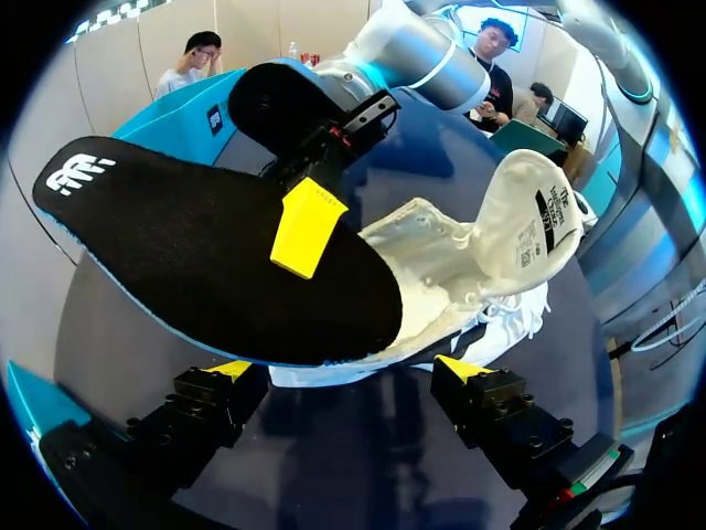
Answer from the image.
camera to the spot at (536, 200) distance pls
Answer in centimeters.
9.0
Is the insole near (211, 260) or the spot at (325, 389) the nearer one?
insole near (211, 260)
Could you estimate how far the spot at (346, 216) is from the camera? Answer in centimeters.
28.0
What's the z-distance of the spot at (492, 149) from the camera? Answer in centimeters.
43.9
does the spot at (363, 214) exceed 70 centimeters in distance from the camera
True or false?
False.
